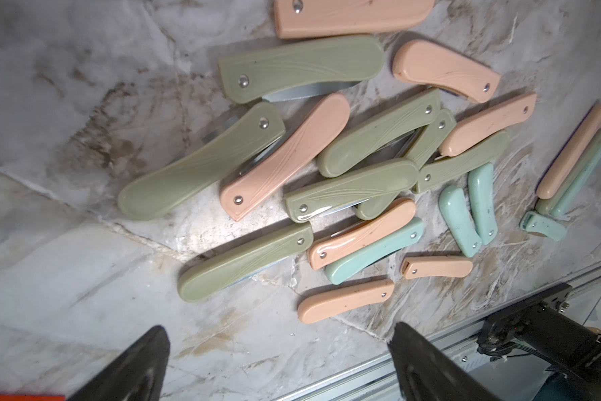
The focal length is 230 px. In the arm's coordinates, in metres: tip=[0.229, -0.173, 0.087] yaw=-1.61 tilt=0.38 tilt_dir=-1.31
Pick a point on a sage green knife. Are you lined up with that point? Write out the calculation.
Sage green knife: pixel (332, 195)
Where the gripper would land: (245, 253)
Error right in the image ≈ 0.060 m
Error up in the image ≈ 0.032 m
Image right, in the arm's axes = (cos(yaw), sin(yaw)) = (cos(-1.61), sin(-1.61)) = (-0.039, -0.999)
Image up, in the arm's axes = (-sin(yaw), cos(yaw)) = (0.999, -0.039)
Move = error right × image right + error up × image up = 0.060 × (-0.039, -0.999) + 0.032 × (0.999, -0.039) = (0.030, -0.061) m
New position = tip + move = (0.229, -0.173) + (0.030, -0.061) = (0.259, -0.234) m
Distance to move = √(0.030² + (-0.061)²) = 0.068 m
Lined up (within 0.02 m)? 0.068 ≥ 0.02, so no
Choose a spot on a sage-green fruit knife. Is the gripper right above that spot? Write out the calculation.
Sage-green fruit knife: pixel (237, 264)
Where the gripper would land: (245, 253)
Error right in the image ≈ -0.007 m
Error up in the image ≈ -0.006 m
Image right, in the arm's axes = (cos(yaw), sin(yaw)) = (cos(-1.61), sin(-1.61)) = (-0.039, -0.999)
Image up, in the arm's axes = (-sin(yaw), cos(yaw)) = (0.999, -0.039)
Move = error right × image right + error up × image up = -0.007 × (-0.039, -0.999) + (-0.006) × (0.999, -0.039) = (-0.006, 0.007) m
New position = tip + move = (0.229, -0.173) + (-0.006, 0.007) = (0.223, -0.166) m
Distance to move = √((-0.006)² + 0.007²) = 0.009 m
Lined up (within 0.02 m)? 0.009 < 0.02, so yes
